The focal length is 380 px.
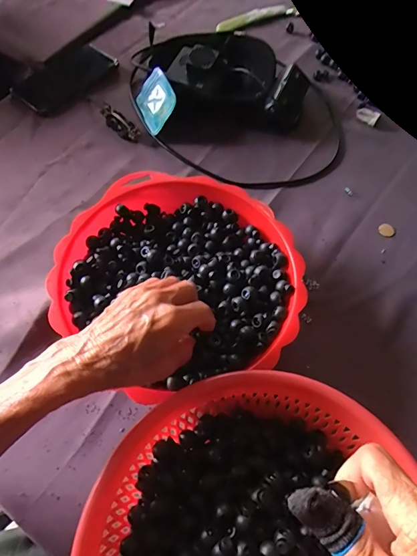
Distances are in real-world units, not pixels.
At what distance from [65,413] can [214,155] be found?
386mm

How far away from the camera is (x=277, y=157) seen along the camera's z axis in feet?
1.806

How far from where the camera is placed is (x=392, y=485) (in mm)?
182

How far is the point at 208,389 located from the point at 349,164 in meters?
0.407

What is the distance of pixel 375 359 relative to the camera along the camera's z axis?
41.8 centimetres

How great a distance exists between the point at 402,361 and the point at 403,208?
216mm

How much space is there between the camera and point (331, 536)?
0.176 meters

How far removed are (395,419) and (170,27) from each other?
723 mm

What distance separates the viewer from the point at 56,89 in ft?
1.979

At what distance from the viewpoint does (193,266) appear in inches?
15.76

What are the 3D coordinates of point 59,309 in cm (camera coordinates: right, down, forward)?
(-14.1, 3.0, 35.9)

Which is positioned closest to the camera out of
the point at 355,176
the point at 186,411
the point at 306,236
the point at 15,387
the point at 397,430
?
the point at 15,387

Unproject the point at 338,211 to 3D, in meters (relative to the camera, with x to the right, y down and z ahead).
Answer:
(0.176, -0.090, 0.512)

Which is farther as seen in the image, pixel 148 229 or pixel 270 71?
pixel 270 71

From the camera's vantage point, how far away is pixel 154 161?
1.732 feet

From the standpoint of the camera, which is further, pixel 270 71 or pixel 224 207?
pixel 270 71

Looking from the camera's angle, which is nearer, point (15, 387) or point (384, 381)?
point (15, 387)

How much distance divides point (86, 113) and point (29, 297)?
1.001 ft

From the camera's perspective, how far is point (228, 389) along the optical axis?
315 mm

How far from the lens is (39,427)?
37.8cm

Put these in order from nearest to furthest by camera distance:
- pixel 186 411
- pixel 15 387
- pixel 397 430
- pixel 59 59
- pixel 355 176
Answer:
pixel 15 387 → pixel 186 411 → pixel 397 430 → pixel 355 176 → pixel 59 59

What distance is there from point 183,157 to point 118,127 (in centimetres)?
10.5

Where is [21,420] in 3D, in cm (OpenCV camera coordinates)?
(-13.0, 9.9, 26.2)
